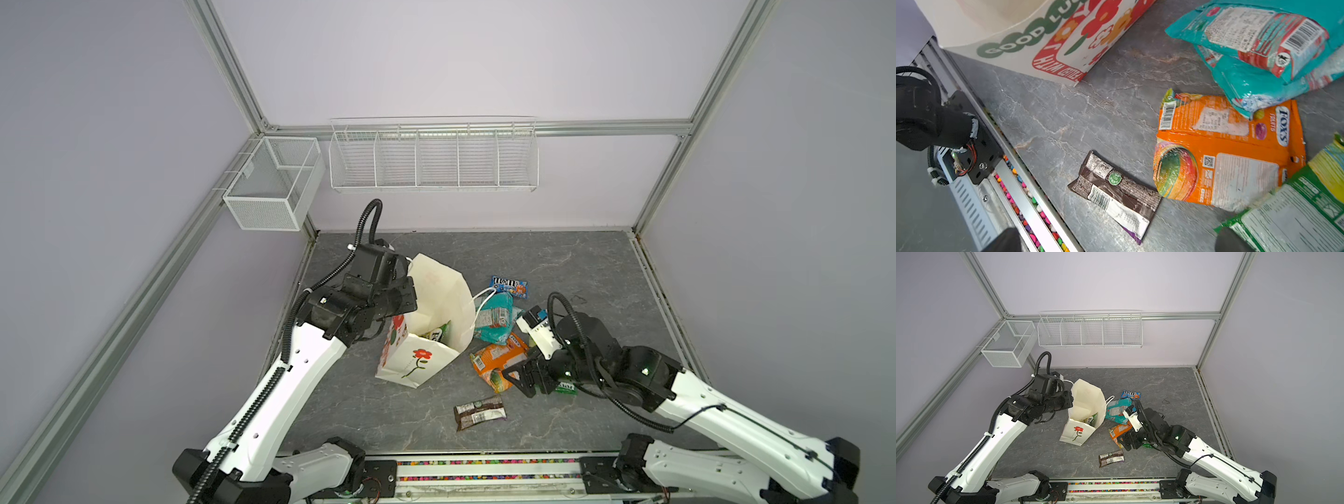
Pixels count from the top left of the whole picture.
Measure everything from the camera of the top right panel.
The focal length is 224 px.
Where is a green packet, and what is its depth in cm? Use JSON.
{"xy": [1333, 231], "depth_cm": 18.9}
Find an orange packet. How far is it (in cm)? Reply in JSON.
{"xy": [1229, 142], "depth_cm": 23.9}
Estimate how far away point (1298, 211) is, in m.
0.20
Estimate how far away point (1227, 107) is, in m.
0.26
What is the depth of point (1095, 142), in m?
0.33
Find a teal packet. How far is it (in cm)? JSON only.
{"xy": [1333, 3], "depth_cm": 21.2}
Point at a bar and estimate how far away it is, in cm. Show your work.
Location: (1115, 197)
Opposite edges: (1078, 172), (1152, 220)
Span in pixels = √((1152 - 1078)² + (220 - 172)²) = 88 px
Physical span ≈ 11.2 cm
Depth = focal length · physical span / span in pixels = 224 · 11.2 / 88 = 28.5 cm
